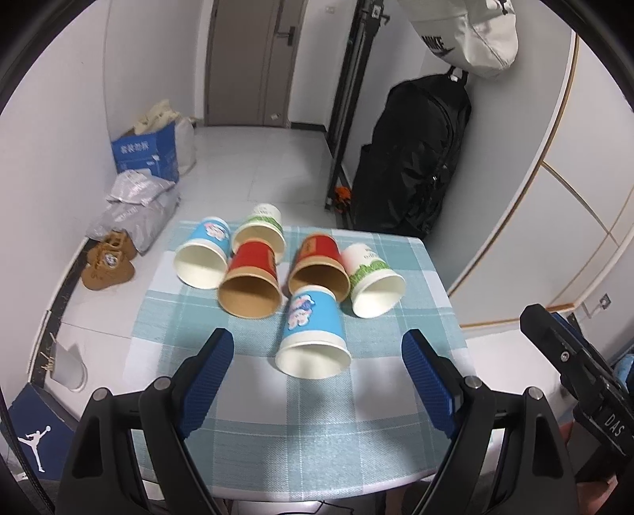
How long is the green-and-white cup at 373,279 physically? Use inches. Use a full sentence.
Physically, the green-and-white cup at 373,279 is about 3.5 in in length.
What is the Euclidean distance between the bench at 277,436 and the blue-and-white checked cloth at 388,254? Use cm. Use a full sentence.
The bench at 277,436 and the blue-and-white checked cloth at 388,254 are 31.4 cm apart.
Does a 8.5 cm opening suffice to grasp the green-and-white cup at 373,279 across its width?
yes
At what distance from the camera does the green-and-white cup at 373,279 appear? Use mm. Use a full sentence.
The green-and-white cup at 373,279 appears at a camera distance of 259 mm.
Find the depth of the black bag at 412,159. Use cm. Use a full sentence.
The camera is separated from the black bag at 412,159 by 40.9 cm.
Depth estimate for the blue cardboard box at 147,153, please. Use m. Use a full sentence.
Relative to the camera, the blue cardboard box at 147,153 sits at a depth of 0.838 m.
